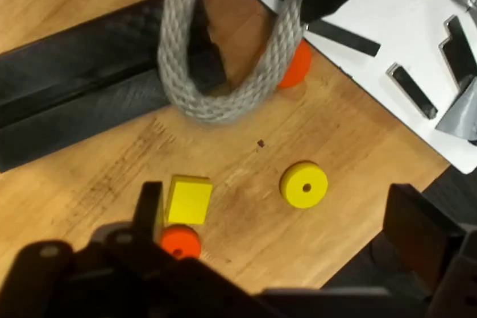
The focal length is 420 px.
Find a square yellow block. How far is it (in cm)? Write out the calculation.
Position in the image: (189, 194)
Edges: (186, 224), (192, 177)
Size in the image = sqrt((192 - 186)^2 + (224 - 177)^2) = 47 px
Real size ≈ 3.5 cm
Depth = focal length * real size / size in the image = 420 * 3.5 / 47 = 31.3 cm
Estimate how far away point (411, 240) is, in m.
0.142
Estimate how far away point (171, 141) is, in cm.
28.5
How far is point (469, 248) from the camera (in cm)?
11.0
